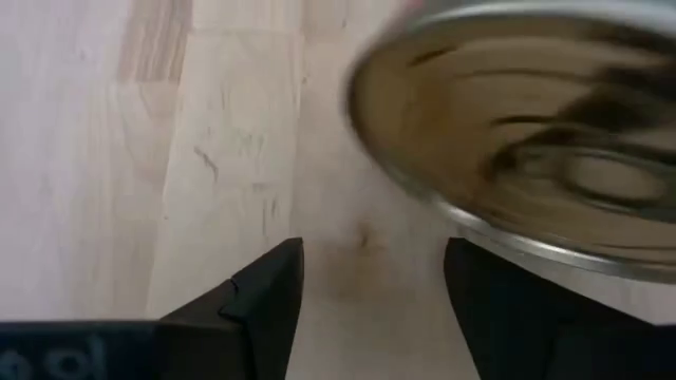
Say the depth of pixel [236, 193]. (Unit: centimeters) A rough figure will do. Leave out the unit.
12
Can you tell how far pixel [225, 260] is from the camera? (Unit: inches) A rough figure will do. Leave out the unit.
4
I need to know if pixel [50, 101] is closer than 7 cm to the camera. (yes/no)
no
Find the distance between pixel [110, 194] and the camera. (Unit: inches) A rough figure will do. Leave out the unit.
5
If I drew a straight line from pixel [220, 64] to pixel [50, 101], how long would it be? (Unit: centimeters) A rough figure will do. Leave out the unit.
7
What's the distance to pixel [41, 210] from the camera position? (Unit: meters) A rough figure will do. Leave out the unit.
0.12
